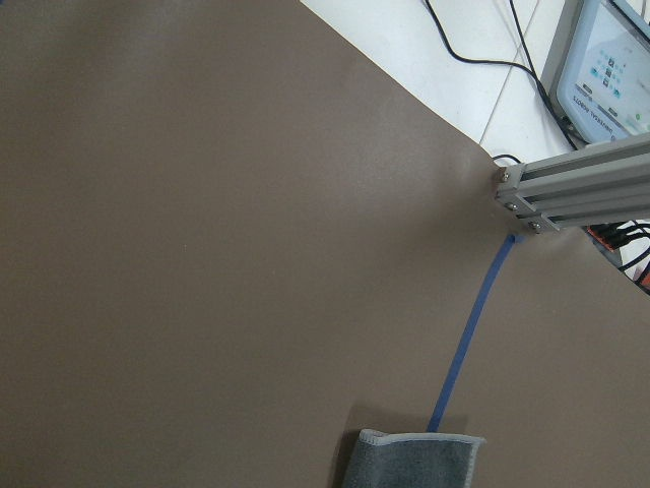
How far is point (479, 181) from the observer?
16.13 inches

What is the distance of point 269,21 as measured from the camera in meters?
0.335

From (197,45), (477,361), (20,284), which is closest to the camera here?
(20,284)

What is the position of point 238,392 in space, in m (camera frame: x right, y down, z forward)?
(-0.057, 0.097, 0.311)

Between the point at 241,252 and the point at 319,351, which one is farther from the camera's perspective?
the point at 319,351

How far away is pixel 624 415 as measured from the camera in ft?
1.572

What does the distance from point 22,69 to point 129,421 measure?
8.41 inches

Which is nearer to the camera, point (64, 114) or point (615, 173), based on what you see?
point (64, 114)

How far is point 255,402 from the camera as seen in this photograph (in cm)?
31.6

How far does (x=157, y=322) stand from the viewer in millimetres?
292

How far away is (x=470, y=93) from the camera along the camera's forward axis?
556mm

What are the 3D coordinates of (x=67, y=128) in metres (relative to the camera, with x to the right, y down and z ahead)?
(-0.151, -0.069, 0.276)

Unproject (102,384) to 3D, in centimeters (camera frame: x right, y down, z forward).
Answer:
(-13.1, 8.2, 27.7)

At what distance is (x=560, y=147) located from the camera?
0.616 metres

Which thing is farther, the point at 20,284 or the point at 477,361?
the point at 477,361

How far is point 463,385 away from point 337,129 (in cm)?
23.3

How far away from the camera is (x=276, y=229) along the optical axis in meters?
0.329

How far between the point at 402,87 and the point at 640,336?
1.214 feet

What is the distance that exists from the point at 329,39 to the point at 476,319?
0.842 feet

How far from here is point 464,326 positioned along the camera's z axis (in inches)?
15.60

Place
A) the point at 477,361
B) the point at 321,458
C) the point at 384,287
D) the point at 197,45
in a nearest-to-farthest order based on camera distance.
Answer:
1. the point at 197,45
2. the point at 321,458
3. the point at 384,287
4. the point at 477,361

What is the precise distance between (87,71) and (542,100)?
0.540m

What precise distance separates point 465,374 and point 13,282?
0.331m
